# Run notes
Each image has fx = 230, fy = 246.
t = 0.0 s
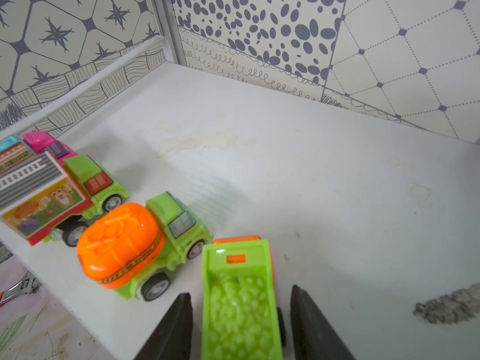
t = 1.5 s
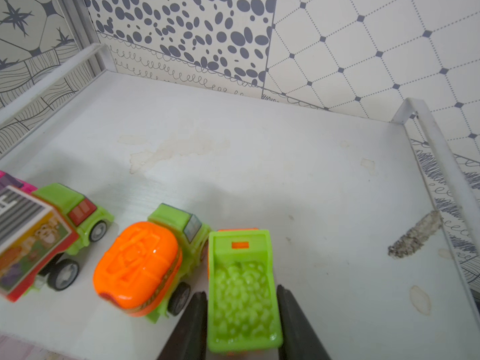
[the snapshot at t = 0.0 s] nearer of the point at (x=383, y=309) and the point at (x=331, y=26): the point at (x=383, y=309)
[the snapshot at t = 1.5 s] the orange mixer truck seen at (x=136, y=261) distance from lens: 3.2 inches
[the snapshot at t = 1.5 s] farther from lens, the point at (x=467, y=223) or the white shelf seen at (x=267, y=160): the white shelf seen at (x=267, y=160)
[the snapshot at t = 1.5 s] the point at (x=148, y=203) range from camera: 5.4 inches
